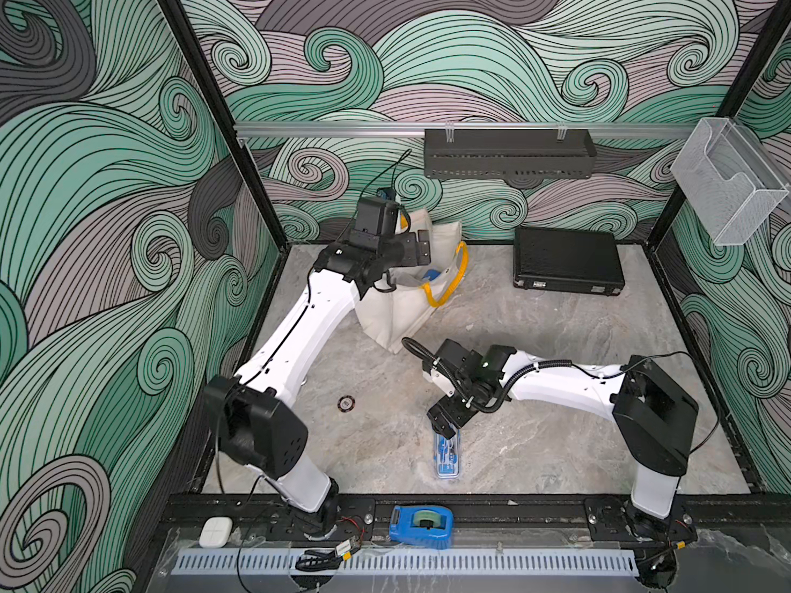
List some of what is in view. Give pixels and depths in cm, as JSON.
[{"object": "white earbuds case", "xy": [216, 532], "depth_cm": 72.1}, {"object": "black poker chip", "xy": [346, 403], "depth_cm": 90.0}, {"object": "white slotted cable duct", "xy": [184, 563], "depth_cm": 70.9}]
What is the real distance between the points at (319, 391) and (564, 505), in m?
0.587
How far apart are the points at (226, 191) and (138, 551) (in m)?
0.761
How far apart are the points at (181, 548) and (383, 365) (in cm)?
49.9
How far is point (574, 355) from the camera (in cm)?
98.9
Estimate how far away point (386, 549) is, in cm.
72.0
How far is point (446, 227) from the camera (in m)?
0.991
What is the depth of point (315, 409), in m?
0.898
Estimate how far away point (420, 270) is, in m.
1.144
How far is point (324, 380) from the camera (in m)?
0.942
